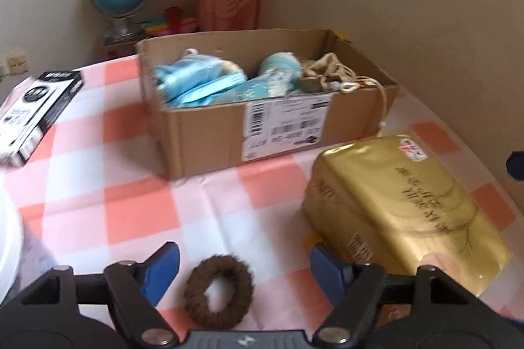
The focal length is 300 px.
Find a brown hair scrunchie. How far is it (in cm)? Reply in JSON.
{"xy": [225, 267], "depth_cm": 18.3}
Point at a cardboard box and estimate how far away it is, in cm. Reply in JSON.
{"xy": [203, 140], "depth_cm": 21.1}
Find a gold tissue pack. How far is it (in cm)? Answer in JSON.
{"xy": [384, 203], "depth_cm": 15.8}
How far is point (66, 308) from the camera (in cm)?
6.1
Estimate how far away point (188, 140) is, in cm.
20.6
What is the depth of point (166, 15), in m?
0.992
